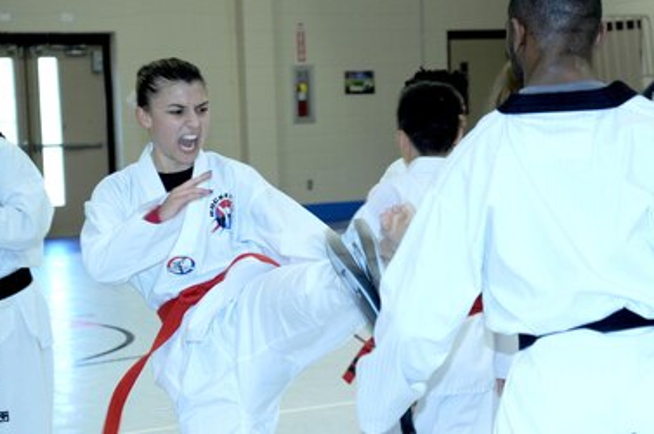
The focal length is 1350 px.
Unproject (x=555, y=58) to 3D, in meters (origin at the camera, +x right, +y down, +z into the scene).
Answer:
(0.41, -0.29, 2.43)

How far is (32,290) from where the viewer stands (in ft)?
15.0

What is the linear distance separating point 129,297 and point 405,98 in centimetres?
722

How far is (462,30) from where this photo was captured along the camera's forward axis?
18201 millimetres

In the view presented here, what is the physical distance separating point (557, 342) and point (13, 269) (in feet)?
8.66

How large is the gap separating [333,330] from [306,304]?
0.12m

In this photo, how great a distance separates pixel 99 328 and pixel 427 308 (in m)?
7.38

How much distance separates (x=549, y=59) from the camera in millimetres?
2431

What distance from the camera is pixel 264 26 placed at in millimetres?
16856

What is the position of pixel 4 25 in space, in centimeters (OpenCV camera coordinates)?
(-367, -218, 1564)

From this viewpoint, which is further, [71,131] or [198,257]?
[71,131]

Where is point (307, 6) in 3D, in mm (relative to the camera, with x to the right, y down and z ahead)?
(-237, -2654, 17122)

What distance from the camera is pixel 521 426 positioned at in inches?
92.5

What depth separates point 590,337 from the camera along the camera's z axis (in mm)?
2331

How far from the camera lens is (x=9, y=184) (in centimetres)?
451

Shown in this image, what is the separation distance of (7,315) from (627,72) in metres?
12.7

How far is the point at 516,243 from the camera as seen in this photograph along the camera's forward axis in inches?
92.9

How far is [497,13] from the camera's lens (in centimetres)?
1844

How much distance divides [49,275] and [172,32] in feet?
15.8

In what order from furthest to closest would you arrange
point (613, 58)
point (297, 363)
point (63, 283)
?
point (613, 58), point (63, 283), point (297, 363)

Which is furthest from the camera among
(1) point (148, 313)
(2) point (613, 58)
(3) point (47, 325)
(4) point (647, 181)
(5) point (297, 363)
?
(2) point (613, 58)

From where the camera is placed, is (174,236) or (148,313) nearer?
(174,236)

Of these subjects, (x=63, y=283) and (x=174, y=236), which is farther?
(x=63, y=283)
